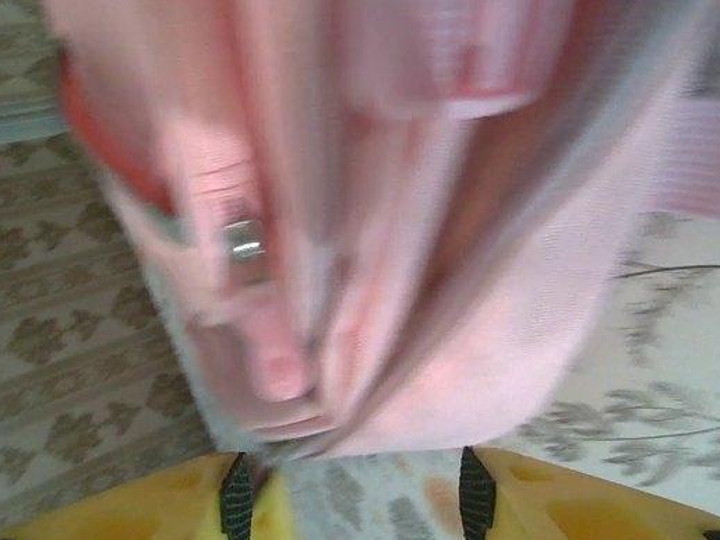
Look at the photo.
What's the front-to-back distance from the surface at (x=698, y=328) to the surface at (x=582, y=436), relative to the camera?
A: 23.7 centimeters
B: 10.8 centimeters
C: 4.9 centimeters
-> C
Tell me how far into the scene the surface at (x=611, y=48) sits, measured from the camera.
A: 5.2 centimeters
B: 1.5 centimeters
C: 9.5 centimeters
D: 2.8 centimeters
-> C
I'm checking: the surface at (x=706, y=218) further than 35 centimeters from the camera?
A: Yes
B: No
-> B
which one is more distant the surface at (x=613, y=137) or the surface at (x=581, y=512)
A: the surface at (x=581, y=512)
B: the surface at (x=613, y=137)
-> B
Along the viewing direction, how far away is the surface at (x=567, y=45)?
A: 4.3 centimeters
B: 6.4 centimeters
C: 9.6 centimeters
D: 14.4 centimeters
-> C
